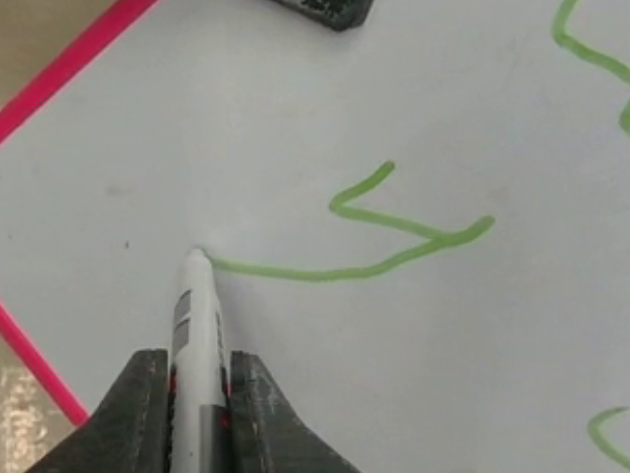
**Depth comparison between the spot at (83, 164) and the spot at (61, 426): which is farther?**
The spot at (61, 426).

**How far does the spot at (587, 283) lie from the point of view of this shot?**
18.5 centimeters.

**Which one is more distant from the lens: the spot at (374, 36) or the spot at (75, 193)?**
The spot at (75, 193).

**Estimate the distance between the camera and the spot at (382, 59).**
17.7 centimeters.

